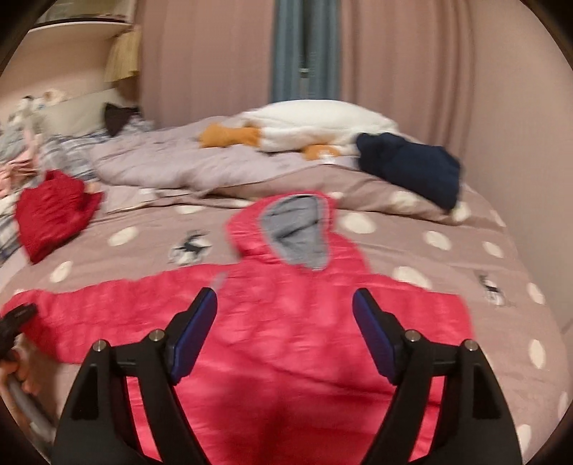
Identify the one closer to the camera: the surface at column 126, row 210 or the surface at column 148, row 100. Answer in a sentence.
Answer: When the surface at column 126, row 210 and the surface at column 148, row 100 are compared by distance to the camera, the closer is the surface at column 126, row 210.
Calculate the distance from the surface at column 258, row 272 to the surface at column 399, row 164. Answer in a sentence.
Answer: The vector from the surface at column 258, row 272 to the surface at column 399, row 164 has a length of 420mm.
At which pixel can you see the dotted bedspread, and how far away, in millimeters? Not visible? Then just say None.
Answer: column 448, row 258, 367mm
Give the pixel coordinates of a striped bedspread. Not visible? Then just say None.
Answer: None
